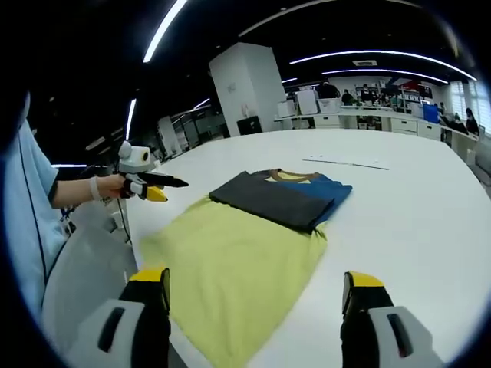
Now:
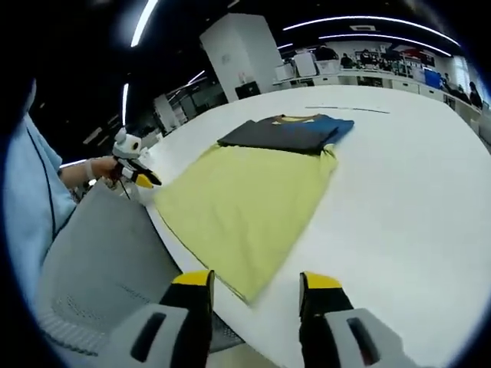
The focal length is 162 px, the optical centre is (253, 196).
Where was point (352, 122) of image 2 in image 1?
[350, 187]
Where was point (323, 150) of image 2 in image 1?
[314, 230]
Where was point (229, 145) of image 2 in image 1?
[220, 202]
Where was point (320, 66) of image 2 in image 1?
[321, 104]
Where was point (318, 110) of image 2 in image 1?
[316, 165]
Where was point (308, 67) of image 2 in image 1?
[309, 104]
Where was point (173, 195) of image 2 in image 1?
[161, 247]
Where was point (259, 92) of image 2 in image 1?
[260, 128]
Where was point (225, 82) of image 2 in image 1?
[228, 114]
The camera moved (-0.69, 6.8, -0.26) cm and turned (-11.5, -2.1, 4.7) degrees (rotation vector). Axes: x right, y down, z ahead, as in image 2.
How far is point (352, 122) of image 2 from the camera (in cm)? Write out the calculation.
Same point in image 1: (350, 187)
Lens distortion: too large to triangulate
Estimated depth ≈ 28.2 cm
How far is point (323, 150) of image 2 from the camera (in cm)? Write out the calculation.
Same point in image 1: (314, 230)
Lens distortion: too large to triangulate
Estimated depth ≈ 23.2 cm
